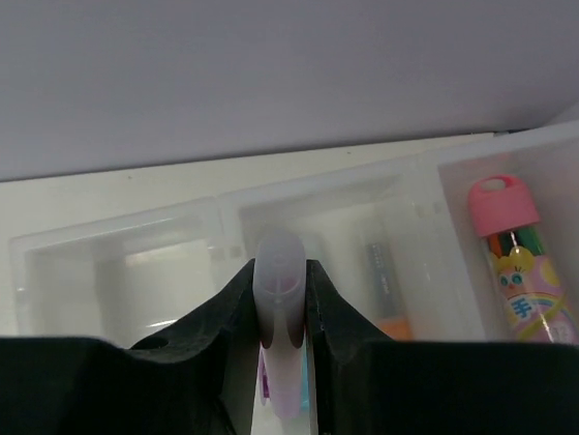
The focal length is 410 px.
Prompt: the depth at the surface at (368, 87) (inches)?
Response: Roughly 8.9in

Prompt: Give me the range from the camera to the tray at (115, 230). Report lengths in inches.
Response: Roughly 9.4in

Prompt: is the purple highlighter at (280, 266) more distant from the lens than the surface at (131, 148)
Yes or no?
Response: No

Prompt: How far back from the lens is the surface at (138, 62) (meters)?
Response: Roughly 0.181m

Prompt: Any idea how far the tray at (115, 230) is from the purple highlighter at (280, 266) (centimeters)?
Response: Roughly 15.7cm

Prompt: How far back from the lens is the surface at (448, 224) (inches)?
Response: Roughly 9.4in

